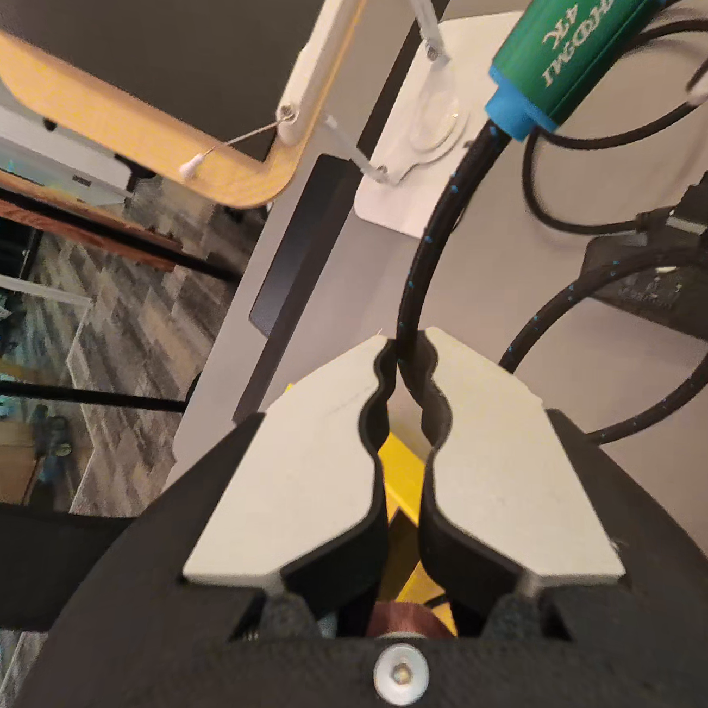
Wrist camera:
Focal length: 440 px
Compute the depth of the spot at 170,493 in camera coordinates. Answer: around 7.9 cm
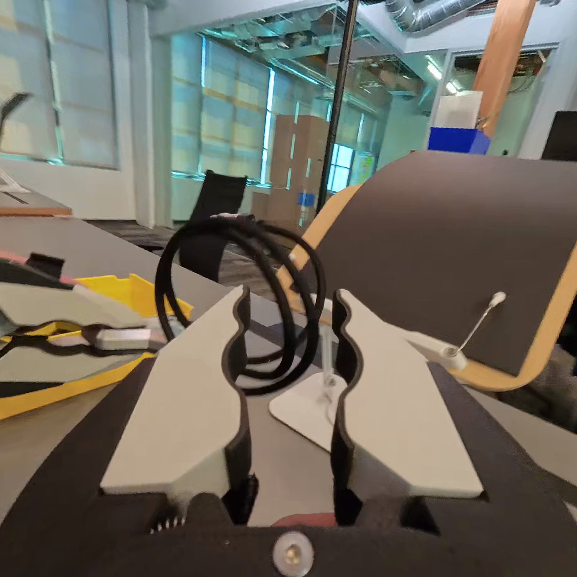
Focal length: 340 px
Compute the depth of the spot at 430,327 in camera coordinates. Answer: around 36.9 cm
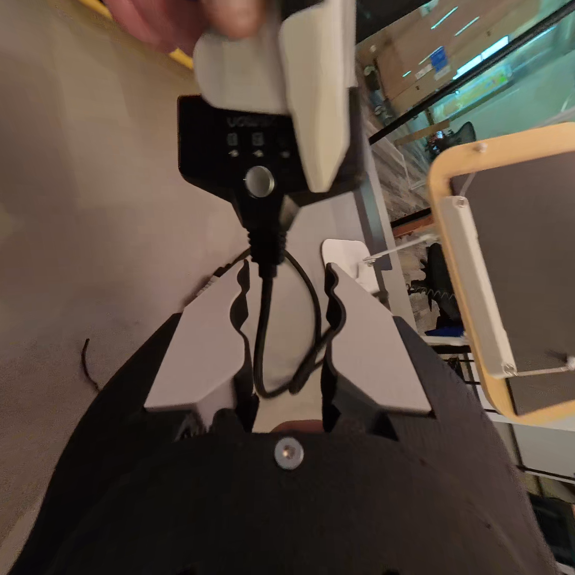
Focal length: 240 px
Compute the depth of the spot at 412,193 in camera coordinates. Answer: around 387.7 cm
